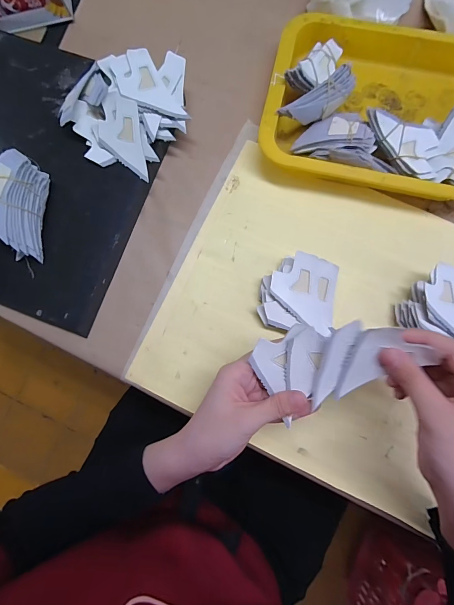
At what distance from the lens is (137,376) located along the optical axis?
0.345m

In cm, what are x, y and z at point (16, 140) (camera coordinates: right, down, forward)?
(-24.3, -18.7, 35.4)

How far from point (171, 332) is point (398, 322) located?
0.783 feet

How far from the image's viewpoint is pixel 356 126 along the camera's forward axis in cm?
35.0

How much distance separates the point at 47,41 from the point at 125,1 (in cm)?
11.4

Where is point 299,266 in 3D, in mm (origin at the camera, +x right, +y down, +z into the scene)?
(74, -38, 329)

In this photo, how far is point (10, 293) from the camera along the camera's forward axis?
327 mm

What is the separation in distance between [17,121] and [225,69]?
0.260 meters

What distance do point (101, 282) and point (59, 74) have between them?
25.7 cm

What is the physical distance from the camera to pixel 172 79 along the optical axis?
346 mm

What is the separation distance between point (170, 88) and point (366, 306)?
0.325m

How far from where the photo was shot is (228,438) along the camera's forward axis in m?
0.269

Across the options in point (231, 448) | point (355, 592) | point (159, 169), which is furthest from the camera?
point (355, 592)

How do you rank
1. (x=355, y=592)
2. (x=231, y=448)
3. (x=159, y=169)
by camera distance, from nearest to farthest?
(x=231, y=448), (x=159, y=169), (x=355, y=592)

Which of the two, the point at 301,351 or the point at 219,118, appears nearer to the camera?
the point at 301,351

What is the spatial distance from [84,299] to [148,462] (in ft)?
0.559

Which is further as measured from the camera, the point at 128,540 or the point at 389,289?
the point at 389,289

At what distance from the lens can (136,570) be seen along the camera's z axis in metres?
0.258

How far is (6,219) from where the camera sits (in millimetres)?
298

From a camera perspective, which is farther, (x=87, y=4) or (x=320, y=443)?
(x=87, y=4)

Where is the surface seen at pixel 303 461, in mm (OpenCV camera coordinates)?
(76, 160, 334)

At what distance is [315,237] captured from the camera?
0.371 m

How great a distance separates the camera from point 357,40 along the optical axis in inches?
14.71
